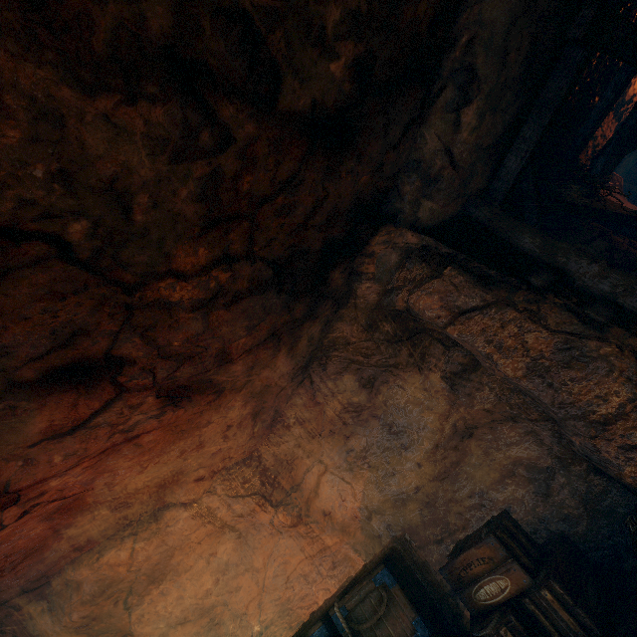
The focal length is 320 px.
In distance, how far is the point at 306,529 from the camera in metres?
7.25

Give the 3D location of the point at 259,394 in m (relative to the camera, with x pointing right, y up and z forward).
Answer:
(-1.14, -1.47, 6.13)

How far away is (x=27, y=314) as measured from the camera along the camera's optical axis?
2.51 metres

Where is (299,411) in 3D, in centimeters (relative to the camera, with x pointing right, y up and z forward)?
(-43, -208, 713)

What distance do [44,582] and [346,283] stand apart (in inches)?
320

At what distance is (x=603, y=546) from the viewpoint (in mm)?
4402

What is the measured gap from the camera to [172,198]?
2.69 metres

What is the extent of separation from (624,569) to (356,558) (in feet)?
16.0

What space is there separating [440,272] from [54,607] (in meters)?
9.45

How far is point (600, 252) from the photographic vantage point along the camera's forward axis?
16.1 ft

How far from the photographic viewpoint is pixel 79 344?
305 centimetres

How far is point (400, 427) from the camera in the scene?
6.66m

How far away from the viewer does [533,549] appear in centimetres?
402

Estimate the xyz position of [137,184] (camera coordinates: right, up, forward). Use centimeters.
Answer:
(-140, 104, 246)

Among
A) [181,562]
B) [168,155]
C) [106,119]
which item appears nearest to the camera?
[106,119]

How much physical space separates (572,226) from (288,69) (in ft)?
19.2

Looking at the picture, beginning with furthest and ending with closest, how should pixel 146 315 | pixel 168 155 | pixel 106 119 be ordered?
pixel 146 315
pixel 168 155
pixel 106 119

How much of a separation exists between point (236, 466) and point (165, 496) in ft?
4.90

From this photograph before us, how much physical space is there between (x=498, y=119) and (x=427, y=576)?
6.76 metres

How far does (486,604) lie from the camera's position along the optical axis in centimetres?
399

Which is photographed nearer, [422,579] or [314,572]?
[422,579]

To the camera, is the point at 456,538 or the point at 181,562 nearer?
the point at 456,538
